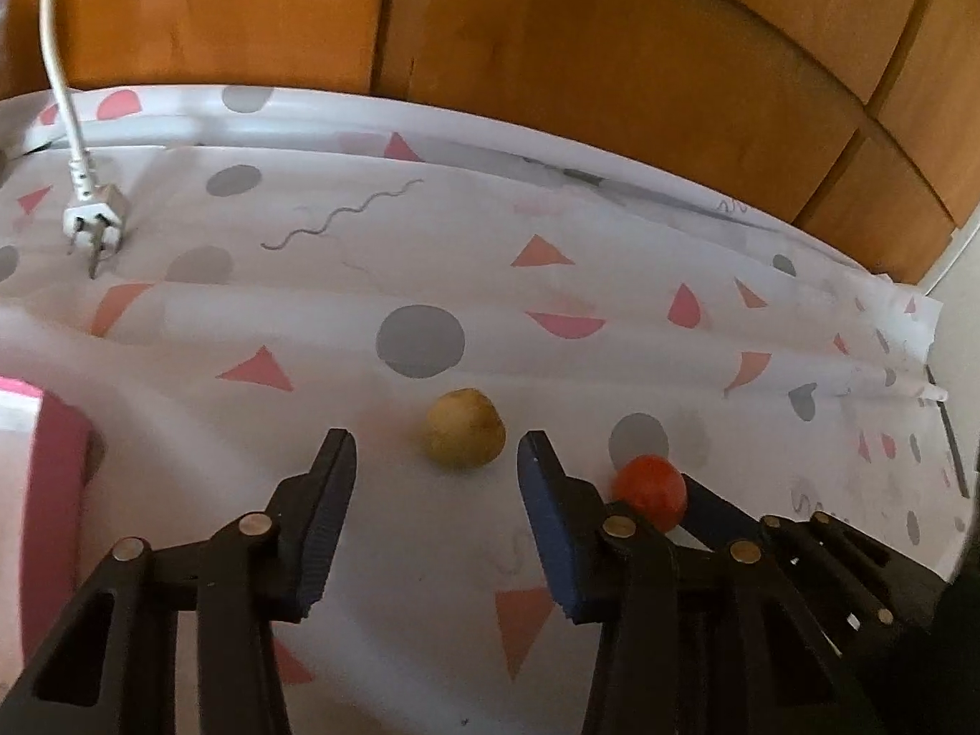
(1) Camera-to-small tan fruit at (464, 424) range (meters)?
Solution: 0.130 m
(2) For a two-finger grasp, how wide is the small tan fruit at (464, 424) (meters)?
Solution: 0.025 m
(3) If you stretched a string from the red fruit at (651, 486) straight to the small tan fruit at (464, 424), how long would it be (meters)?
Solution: 0.070 m
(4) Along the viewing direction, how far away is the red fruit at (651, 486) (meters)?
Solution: 0.131 m
